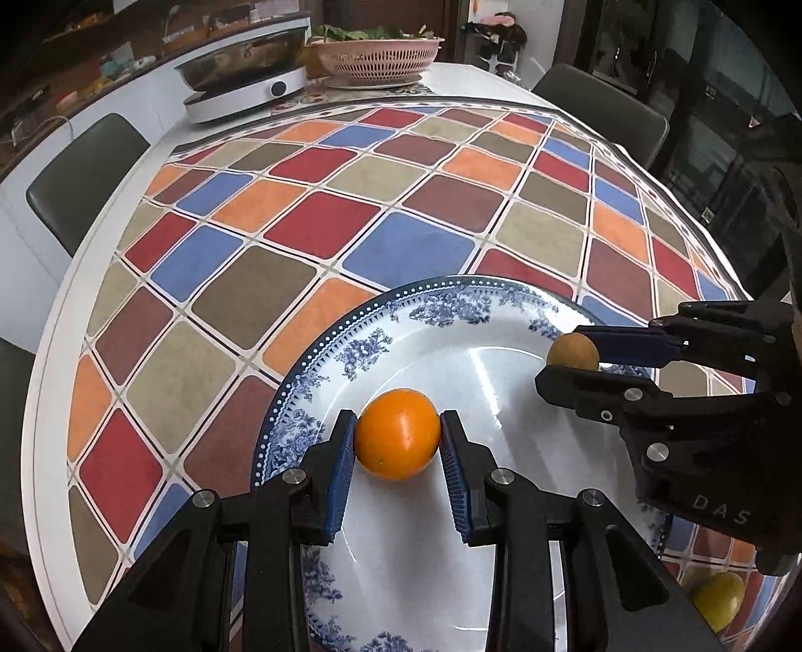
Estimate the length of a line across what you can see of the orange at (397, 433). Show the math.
Real size: about 3.4 cm
Edges: (397, 388), (397, 480)
Apparent size = 480 - 388 = 92 px
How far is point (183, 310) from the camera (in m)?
0.173
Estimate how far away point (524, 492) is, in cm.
6.8
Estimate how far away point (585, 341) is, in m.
0.119
